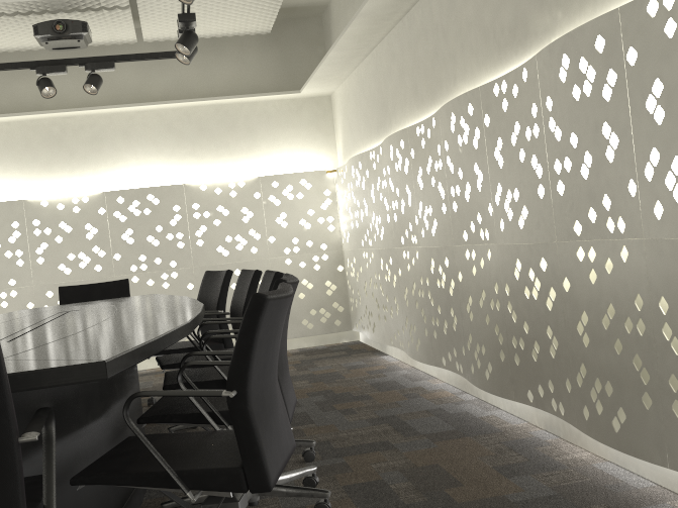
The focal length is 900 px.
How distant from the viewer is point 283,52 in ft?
23.8

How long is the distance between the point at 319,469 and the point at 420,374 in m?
2.00

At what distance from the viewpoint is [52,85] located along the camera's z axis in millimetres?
5320

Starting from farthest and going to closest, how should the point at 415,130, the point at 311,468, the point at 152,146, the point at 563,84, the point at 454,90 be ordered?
the point at 152,146 > the point at 415,130 > the point at 454,90 > the point at 311,468 > the point at 563,84

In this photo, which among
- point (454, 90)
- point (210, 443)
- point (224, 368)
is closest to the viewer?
point (210, 443)

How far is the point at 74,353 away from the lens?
2.11m

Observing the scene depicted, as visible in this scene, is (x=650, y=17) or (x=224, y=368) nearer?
(x=650, y=17)

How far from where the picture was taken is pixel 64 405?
2446 millimetres

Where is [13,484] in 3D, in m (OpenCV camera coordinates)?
(-0.61, 0.43, 1.69)

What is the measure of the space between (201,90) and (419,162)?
9.83ft

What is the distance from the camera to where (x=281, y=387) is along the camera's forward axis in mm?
2727

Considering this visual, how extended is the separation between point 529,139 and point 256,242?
409 centimetres

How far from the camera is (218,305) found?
474 cm

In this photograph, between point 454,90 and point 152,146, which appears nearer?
point 454,90

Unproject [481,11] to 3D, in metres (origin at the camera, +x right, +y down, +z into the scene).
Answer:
(0.60, -1.01, 3.73)

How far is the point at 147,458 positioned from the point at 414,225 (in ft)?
9.89

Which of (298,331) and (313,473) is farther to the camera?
(298,331)

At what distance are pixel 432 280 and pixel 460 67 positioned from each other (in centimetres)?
114

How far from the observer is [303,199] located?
7126 millimetres

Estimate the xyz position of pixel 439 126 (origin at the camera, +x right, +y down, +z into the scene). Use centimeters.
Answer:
(48, -61, 428)

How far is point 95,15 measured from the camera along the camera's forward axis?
594 cm

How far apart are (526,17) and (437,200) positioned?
131cm

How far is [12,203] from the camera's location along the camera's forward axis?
22.1 ft
